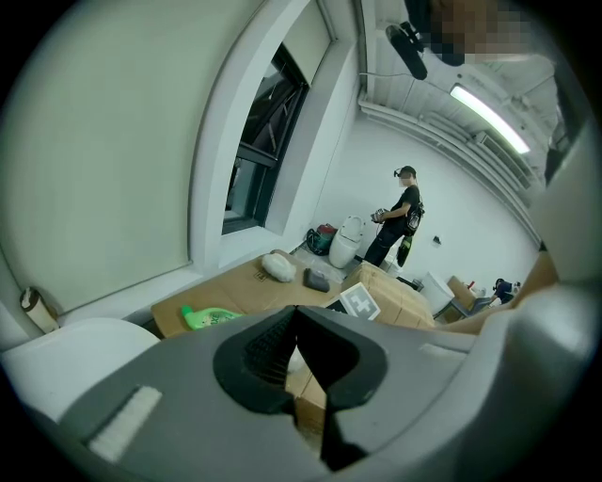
[request] What's the camera's distance to the spot at pixel 260,133? Roughly is fine.
[reply] Approximately 1.2 meters.
[request] Range to the toilet? Roughly is fine. It may not be in the frame, in which case answer "unknown".
[reply] The camera is 2.1 meters from the toilet.
